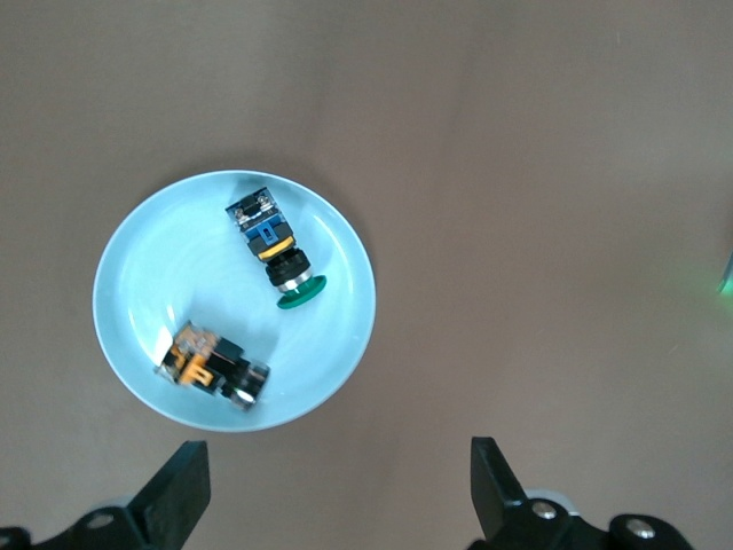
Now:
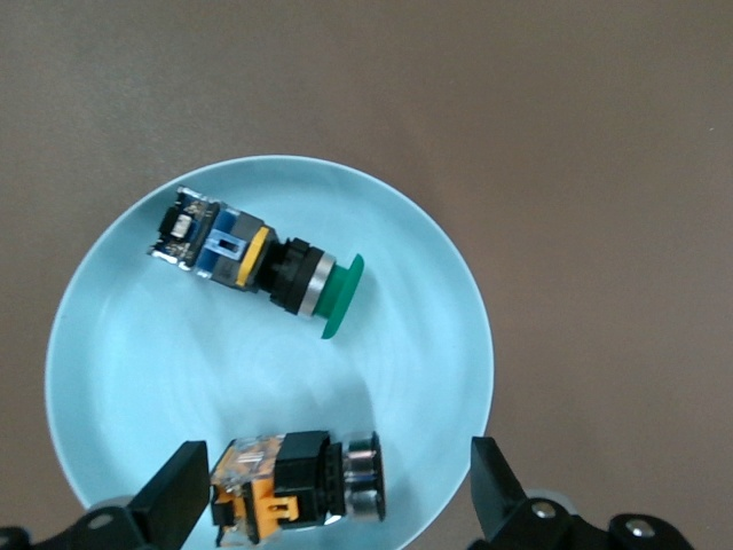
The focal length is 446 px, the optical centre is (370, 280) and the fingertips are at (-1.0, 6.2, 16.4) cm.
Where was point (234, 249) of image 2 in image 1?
[269, 237]
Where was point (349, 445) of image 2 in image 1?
[254, 367]
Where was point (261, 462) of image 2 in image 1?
[203, 345]
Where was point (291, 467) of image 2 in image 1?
[219, 359]
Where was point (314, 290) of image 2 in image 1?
[291, 285]
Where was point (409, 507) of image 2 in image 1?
[257, 412]
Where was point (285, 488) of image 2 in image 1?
[210, 368]
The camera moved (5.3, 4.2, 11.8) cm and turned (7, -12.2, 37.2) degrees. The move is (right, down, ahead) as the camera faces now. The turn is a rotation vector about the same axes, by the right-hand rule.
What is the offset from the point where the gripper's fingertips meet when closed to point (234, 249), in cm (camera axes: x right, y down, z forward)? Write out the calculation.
In image 1: (269, 237)
Lens distortion: small
Corrected for the turn = (269, 237) rotated by (-7, 12.2, -37.2) degrees = (371, 327)
Parallax in x = 371 − 234 = 137 px
Pixels from centre = 371 − 370 = 1 px
Depth = (focal length × move right − pixels from centre × move ahead) / parallax = (446 × 5.3 − 1 × 11.8) / 137 = (2363.8 − 11.8) / 137 = 2352 / 137 = 17.2 cm
Right of the camera = (x − centre x) × depth / focal length = (234 − 370) × 17.2 / 446 = -5.2 cm
Down from the camera = (y − centre y) × depth / focal length = (249 − 280) × 17.2 / 446 = -1.2 cm
From the fingertips = (right, down, depth) − fingertips = (-5.2, -1.2, 17.2) − (-1.0, 6.2, 16.4) = (-4.2, -7.4, 0.8) cm
Between the fingers? no
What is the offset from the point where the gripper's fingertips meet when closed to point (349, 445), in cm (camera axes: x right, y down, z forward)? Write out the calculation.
In image 1: (254, 367)
Lens distortion: small
Corrected for the turn = (254, 367) rotated by (-7, 12.2, -37.2) degrees = (437, 444)
Parallax in x = 437 − 349 = 88 px
Pixels from centre = 437 − 370 = 67 px
Depth = (focal length × move right − pixels from centre × move ahead) / parallax = (446 × 5.3 − 67 × 11.8) / 88 = (2363.8 − 790.6) / 88 = 1573.2 / 88 = 17.9 cm
Right of the camera = (x − centre x) × depth / focal length = (349 − 370) × 17.9 / 446 = -0.8 cm
Down from the camera = (y − centre y) × depth / focal length = (445 − 280) × 17.9 / 446 = 6.6 cm
From the fingertips = (right, down, depth) − fingertips = (-0.8, 6.6, 17.9) − (-1.0, 6.2, 16.4) = (0.2, 0.4, 1.5) cm
Between the fingers? maybe
